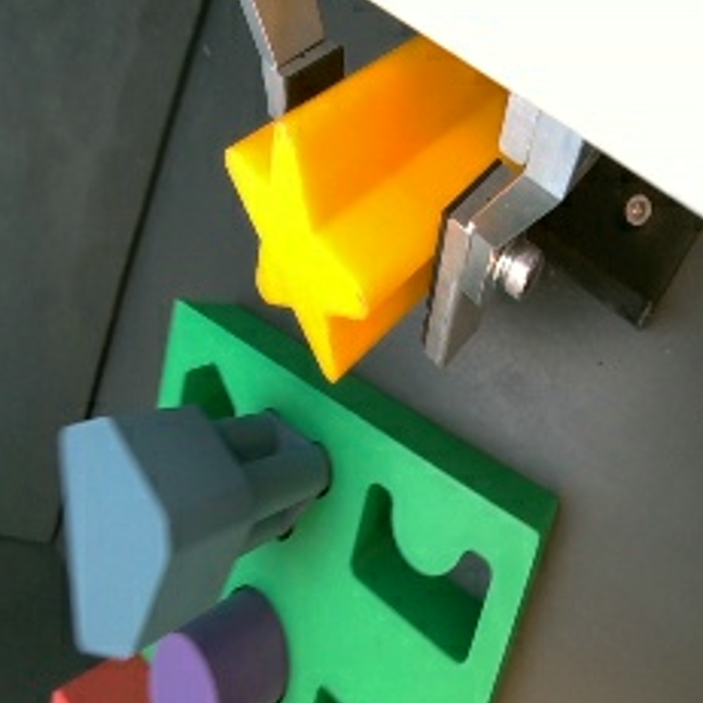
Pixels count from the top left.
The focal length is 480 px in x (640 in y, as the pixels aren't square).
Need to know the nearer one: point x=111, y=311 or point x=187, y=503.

point x=187, y=503

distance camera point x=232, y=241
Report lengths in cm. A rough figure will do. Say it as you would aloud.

thirty-four centimetres

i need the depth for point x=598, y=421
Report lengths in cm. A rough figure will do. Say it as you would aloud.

twenty-two centimetres

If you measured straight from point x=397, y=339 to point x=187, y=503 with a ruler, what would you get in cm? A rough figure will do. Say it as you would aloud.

fifteen centimetres

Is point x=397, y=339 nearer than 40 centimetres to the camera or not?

yep

